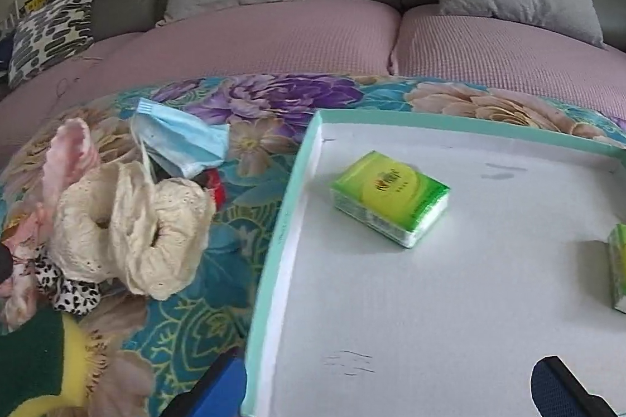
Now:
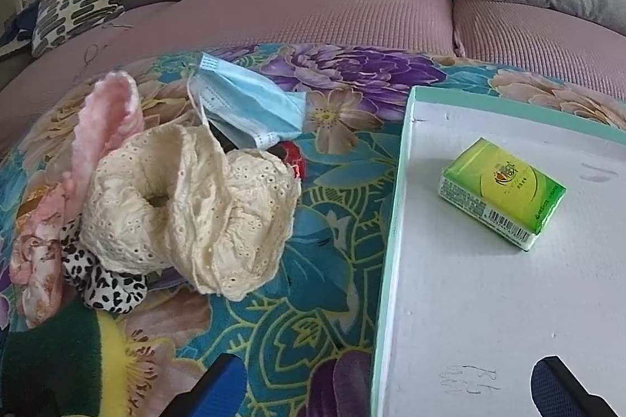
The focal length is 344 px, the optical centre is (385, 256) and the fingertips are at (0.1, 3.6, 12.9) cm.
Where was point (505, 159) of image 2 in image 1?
[390, 167]
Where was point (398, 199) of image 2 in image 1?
[286, 213]
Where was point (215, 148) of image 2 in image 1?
[145, 179]
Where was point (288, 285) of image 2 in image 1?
[205, 288]
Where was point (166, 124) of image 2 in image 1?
[113, 161]
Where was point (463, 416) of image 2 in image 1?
[339, 394]
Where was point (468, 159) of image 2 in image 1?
[355, 171]
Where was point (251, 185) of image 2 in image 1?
[176, 207]
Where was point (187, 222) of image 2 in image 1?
[122, 239]
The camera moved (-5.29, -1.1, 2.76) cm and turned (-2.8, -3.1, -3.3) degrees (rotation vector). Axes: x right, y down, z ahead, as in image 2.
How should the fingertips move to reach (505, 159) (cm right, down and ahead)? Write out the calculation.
Match in image 1: (390, 167)
Lens distortion: too large to triangulate
Depth ≈ 19.2 cm
Right of the camera ≈ 7.2 cm
Down from the camera ≈ -5.8 cm
From the fingertips = (right, down, depth) − fingertips = (7.2, -5.8, 19.2) − (0.1, 3.6, 12.9) = (7.1, -9.4, 6.3) cm
Between the fingers? no
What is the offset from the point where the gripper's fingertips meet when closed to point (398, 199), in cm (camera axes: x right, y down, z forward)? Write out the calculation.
Match in image 1: (286, 213)
Lens distortion: small
Without the rotation = (286, 213) rotated by (2.8, 3.1, 3.3) degrees = (308, 191)
Disparity in x = 308 − 398 = -90 px
Pixels from centre = 308 − 385 = -77 px
Depth = (focal length × move right − pixels from centre × move ahead) ÷ disparity = (344 × (-5.29) − (-77) × 2.76) ÷ (-90) = (-1819.76 − (-212.52)) ÷ (-90) = -1607.24 ÷ (-90) = 17.9 cm
Right of the camera = (x − centre x) × depth ÷ focal length = (398 − 385) × 17.9 ÷ 344 = 0.7 cm
Down from the camera = (y − centre y) × depth ÷ focal length = (199 − 256) × 17.9 ÷ 344 = -3.0 cm
From the fingertips = (right, down, depth) − fingertips = (0.7, -3.0, 17.9) − (0.1, 3.6, 12.9) = (0.6, -6.6, 5.0) cm
Between the fingers? no
